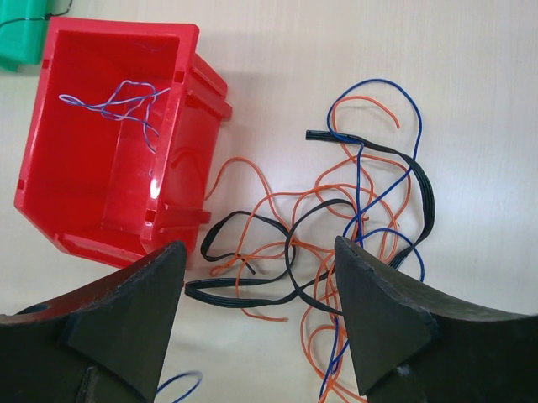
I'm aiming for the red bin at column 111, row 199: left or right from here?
Left.
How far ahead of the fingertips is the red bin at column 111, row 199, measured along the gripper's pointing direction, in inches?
4.7 in.
